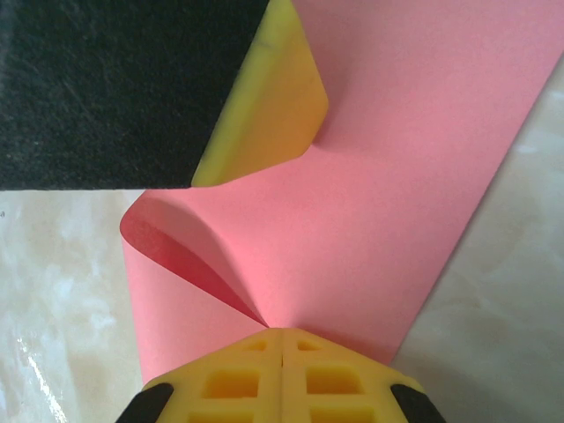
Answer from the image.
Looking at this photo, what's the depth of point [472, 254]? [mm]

Roughly 77 mm.

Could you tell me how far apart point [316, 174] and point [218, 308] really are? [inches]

Around 2.0 in.

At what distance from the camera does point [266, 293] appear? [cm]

10.1 cm, roughly.

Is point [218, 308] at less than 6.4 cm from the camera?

nope

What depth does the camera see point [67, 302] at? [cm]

14.6 cm, roughly.

